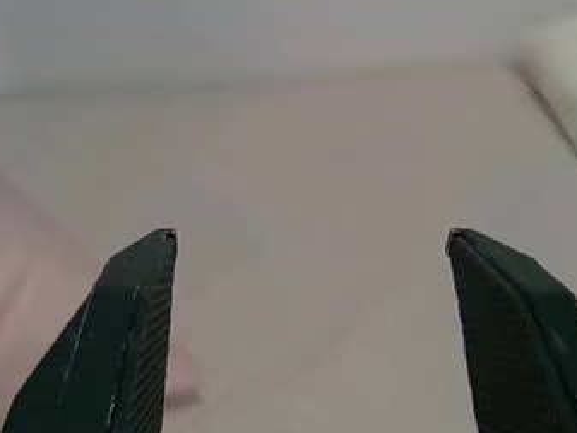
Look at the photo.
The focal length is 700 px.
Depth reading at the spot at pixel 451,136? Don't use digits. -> Eighty-five centimetres
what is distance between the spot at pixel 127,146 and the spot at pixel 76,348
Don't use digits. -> Eighty-two centimetres
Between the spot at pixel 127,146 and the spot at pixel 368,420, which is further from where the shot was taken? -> The spot at pixel 127,146
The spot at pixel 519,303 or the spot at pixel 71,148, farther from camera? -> The spot at pixel 71,148
